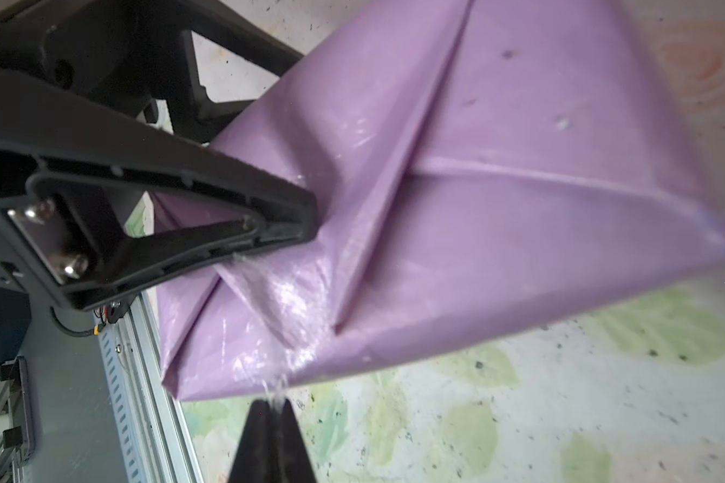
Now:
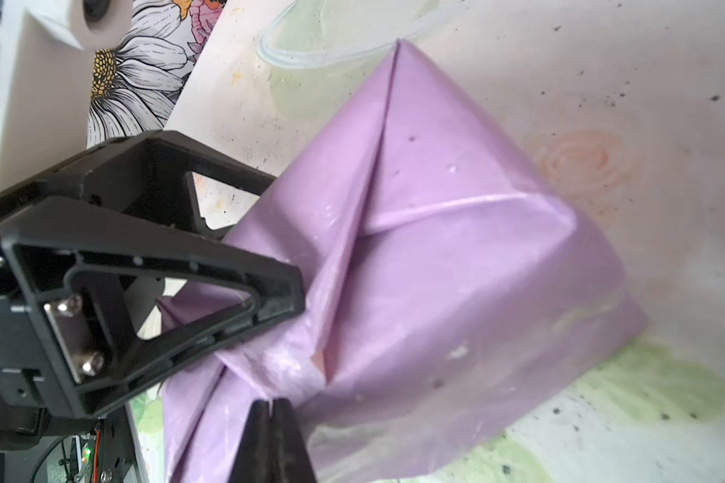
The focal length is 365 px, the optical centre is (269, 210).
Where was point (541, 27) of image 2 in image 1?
out of view
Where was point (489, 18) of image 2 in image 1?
out of view
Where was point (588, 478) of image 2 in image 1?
[554, 386]
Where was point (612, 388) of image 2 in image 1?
[609, 319]
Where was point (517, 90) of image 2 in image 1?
out of view
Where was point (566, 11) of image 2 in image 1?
out of view
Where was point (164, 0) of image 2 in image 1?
out of view
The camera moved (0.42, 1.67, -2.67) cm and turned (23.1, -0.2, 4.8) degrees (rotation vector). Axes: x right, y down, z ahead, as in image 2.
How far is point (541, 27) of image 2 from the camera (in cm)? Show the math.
Match in image 1: out of view, so can't triangulate
Depth ≈ 21.5 cm
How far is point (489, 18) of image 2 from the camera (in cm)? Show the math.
Match in image 1: out of view, so can't triangulate
Depth ≈ 24.1 cm
